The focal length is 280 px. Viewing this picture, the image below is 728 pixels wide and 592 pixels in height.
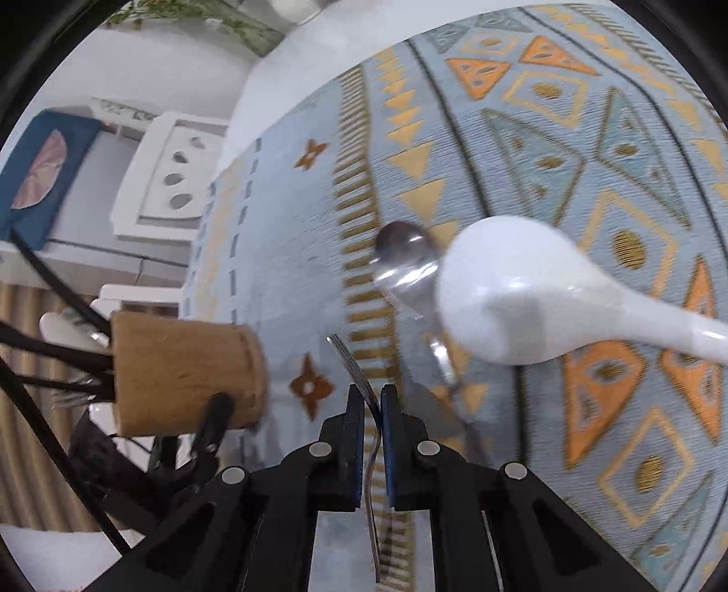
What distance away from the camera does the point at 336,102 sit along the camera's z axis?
0.692ft

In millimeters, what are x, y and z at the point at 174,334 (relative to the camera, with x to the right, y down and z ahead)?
(-134, 8, 165)

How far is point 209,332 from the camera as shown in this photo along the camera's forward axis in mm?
193

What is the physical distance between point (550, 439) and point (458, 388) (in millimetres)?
50

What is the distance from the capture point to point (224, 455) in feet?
0.80

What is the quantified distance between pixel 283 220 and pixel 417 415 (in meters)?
0.18

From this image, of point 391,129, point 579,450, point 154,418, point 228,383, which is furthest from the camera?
point 228,383

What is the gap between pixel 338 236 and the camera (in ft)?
0.57

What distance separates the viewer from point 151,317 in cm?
16.2

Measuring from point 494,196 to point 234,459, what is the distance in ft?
0.98

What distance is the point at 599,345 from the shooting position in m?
0.08

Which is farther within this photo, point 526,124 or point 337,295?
point 337,295

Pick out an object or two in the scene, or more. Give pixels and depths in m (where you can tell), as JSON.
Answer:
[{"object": "thin steel fork", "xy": [360, 378]}, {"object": "round wooden holder", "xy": [182, 369], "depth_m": 0.156}, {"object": "patterned desk", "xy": [523, 137], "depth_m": 0.103}]

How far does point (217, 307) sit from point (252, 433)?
0.14m

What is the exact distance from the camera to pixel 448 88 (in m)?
0.14

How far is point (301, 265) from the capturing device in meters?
0.19

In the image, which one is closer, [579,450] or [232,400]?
[579,450]

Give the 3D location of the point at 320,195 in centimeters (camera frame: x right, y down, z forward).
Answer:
(-3.3, -9.5, 19.3)
